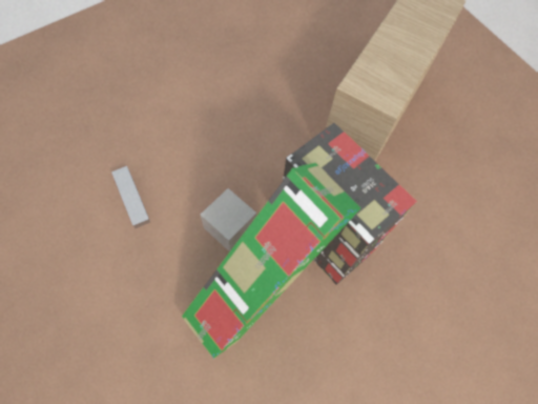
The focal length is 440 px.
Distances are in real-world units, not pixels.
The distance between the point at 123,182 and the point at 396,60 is 27.9 cm.
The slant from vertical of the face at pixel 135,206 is 89 deg.
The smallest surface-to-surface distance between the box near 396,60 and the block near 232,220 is 10.8 cm.
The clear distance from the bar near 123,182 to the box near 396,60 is 18.8 cm.
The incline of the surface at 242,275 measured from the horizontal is 51 deg.
